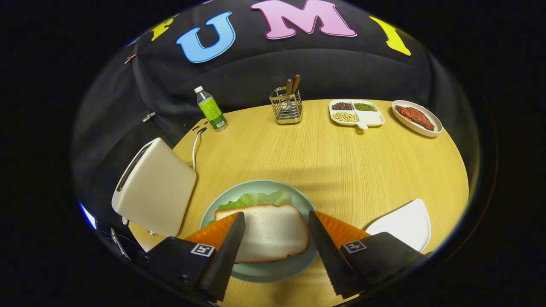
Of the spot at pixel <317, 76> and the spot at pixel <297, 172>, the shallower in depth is the spot at pixel <297, 172>.
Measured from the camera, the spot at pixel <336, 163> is two hundred fifty-four millimetres away.
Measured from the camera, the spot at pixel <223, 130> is five hundred fourteen millimetres away.
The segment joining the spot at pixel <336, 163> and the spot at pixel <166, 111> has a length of one thousand seventeen millimetres.
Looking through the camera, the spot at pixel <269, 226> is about one hundred fifty-seven millimetres away.
